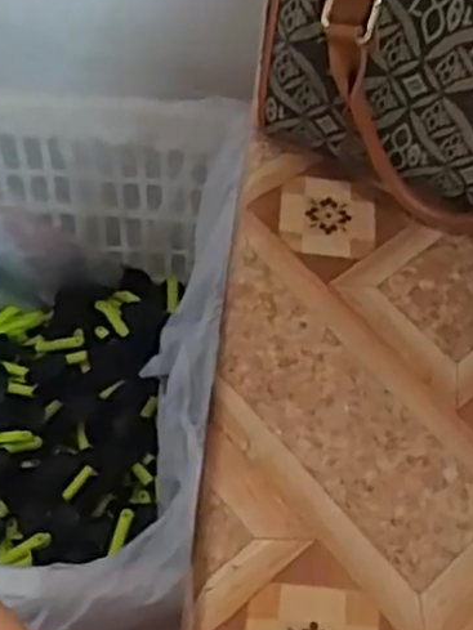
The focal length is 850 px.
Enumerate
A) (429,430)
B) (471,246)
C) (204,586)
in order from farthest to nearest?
1. (471,246)
2. (429,430)
3. (204,586)

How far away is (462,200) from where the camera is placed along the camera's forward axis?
52.2cm

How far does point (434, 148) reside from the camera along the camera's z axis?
1.621ft

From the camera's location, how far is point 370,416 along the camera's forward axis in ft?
1.404

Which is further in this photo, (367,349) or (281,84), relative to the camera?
(281,84)

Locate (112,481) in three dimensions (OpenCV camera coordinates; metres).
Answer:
(-0.154, 0.209, 1.061)

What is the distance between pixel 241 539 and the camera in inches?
14.97

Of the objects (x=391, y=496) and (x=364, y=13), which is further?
(x=364, y=13)

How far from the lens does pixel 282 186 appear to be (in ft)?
1.757

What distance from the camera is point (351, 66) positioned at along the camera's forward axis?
46.4 cm

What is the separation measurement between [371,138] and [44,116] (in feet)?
2.322

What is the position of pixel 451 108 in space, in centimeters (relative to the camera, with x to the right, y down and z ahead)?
(11.9, -11.3, 47.2)

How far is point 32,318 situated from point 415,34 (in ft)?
3.174

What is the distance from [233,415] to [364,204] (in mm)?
180

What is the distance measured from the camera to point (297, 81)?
1.650 ft

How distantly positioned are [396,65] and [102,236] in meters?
0.804

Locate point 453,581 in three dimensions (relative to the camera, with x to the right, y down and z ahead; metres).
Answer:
(0.099, 0.122, 0.373)

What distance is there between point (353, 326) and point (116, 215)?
2.590 feet

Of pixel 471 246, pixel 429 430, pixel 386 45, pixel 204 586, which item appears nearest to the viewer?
pixel 204 586

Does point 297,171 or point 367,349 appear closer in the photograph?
point 367,349

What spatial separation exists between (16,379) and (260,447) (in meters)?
0.846

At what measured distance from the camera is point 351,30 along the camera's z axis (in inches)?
17.74

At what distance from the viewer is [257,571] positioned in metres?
0.370
